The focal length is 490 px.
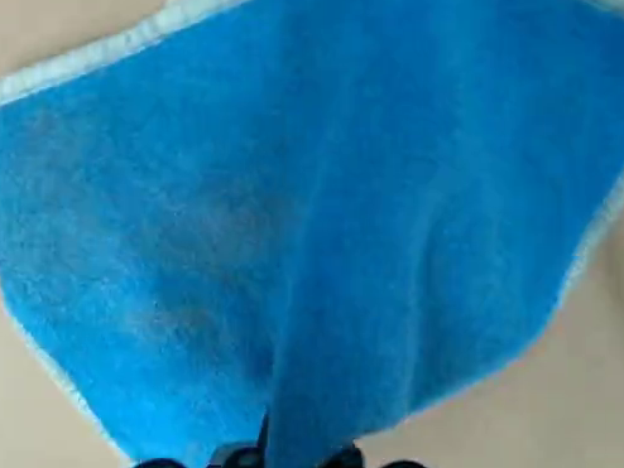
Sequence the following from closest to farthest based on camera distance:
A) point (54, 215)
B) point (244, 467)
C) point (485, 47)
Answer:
1. point (244, 467)
2. point (485, 47)
3. point (54, 215)

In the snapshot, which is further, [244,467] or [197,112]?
[197,112]

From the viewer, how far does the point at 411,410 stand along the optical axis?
167 mm

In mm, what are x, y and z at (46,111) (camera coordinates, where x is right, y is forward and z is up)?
(-91, 171, 42)

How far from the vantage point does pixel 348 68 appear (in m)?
0.157

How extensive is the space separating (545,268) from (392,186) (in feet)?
0.191

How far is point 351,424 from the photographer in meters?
0.126

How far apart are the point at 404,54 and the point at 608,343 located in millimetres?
113

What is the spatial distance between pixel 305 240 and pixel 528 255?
7.4cm

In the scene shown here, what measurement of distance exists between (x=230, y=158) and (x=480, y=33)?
0.088 metres

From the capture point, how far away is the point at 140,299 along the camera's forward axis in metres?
0.168

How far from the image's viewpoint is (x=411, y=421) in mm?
175

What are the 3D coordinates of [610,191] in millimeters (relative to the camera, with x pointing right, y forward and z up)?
(94, 153, 14)

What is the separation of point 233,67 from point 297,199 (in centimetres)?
4.7

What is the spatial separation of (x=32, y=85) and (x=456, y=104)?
0.460 feet

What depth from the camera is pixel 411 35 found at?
15.3cm

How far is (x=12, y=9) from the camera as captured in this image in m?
0.152

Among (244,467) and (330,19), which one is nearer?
(244,467)

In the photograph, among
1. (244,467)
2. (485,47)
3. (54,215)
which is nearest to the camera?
(244,467)

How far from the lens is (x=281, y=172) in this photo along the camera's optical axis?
0.165 m

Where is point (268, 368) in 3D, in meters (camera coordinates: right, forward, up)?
(-0.014, 0.157, -0.044)

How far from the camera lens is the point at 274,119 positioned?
0.163 m

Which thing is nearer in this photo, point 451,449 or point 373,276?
point 373,276
